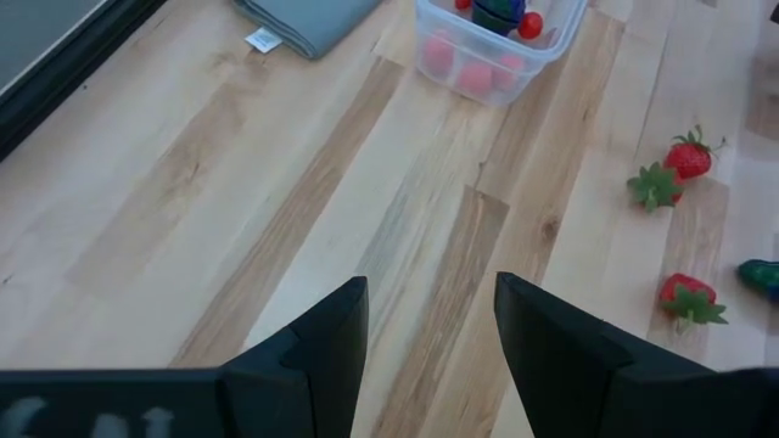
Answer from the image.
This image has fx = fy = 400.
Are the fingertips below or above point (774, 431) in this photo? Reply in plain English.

In the photo, the fingertips are above point (774, 431).

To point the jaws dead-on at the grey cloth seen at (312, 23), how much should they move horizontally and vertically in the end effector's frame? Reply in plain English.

To line the gripper up with the grey cloth seen at (312, 23) in its own frame, it should move 83 millimetres to the left and 103 millimetres up.

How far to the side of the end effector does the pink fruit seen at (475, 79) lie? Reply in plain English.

Something like 56 millimetres to the right.

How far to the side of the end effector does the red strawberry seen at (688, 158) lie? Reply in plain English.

Something like 237 millimetres to the right.

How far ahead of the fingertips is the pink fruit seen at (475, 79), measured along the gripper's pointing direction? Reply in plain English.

248 millimetres ahead.

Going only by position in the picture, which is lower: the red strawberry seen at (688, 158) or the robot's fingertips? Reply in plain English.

In the picture, the robot's fingertips appear lower than the red strawberry seen at (688, 158).

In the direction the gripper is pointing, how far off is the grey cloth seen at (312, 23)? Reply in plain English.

The grey cloth seen at (312, 23) is 289 millimetres ahead.

